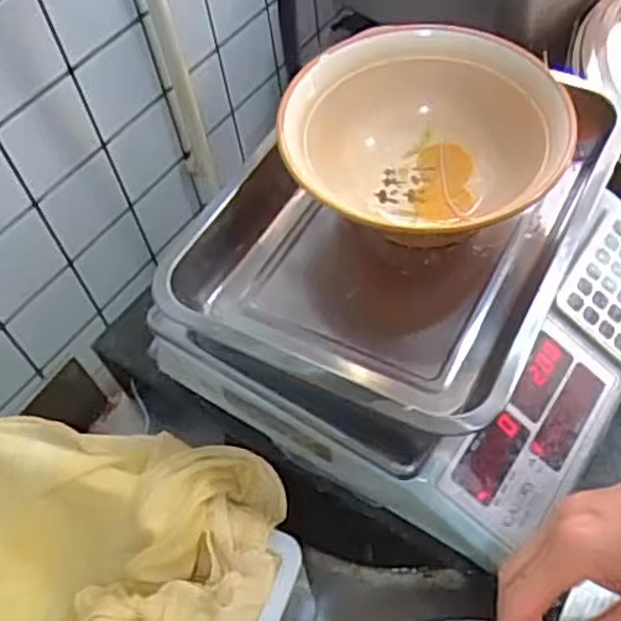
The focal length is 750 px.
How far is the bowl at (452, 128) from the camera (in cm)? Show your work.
Opposite edges: (275, 134), (577, 134)
True size ≈ 23.1 cm
Apparent size = 577 − 275 = 302 px
Depth = focal length × true size / apparent size = 750 × 23.1 / 302 = 57.4 cm
